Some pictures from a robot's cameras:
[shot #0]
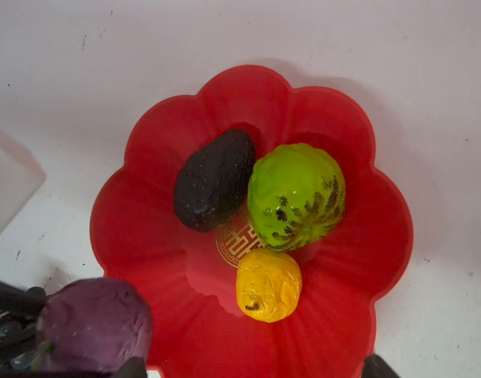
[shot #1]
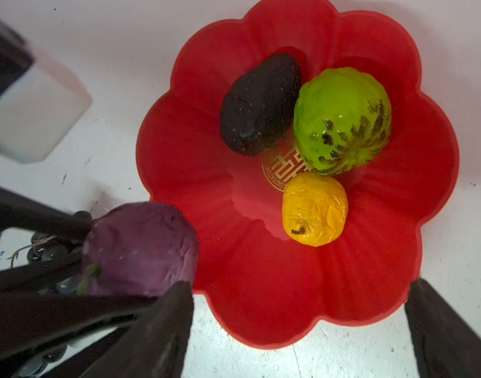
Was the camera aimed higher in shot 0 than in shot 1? Yes.
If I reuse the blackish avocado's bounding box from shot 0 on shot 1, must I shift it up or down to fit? Up.
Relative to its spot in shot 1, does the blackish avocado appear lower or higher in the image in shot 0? Lower.
